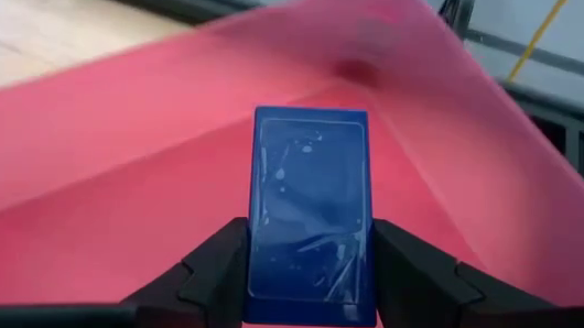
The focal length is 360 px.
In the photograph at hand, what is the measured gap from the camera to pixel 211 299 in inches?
2.38

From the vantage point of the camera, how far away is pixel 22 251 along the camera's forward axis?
0.165 metres

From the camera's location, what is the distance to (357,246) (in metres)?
0.093

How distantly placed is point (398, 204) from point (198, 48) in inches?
5.05

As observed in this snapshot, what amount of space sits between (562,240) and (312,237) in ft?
0.407

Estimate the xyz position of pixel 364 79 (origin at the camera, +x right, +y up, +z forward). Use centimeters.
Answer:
(4.3, 5.1, 22.1)

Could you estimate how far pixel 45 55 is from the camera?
0.215 metres

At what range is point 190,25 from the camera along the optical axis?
0.237 m

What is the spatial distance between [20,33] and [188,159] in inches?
5.81

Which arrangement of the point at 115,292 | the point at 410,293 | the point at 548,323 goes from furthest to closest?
the point at 115,292, the point at 410,293, the point at 548,323

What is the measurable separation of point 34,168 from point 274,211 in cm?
14.1

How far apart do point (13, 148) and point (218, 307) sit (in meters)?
0.143

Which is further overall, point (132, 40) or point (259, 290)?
point (132, 40)

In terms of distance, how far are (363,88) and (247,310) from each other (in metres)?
0.169

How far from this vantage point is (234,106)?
204 millimetres

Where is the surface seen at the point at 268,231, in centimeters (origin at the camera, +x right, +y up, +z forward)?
(-0.6, -1.8, 9.4)

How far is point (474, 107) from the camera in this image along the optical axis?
0.579 feet

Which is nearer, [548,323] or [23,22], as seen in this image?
[548,323]

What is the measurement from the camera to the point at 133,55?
14.3cm

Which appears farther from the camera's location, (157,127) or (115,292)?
(157,127)

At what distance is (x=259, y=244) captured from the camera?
0.304 feet

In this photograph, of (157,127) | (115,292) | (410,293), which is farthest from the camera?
(157,127)

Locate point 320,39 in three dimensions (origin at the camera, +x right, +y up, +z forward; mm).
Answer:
(15, 67, 193)
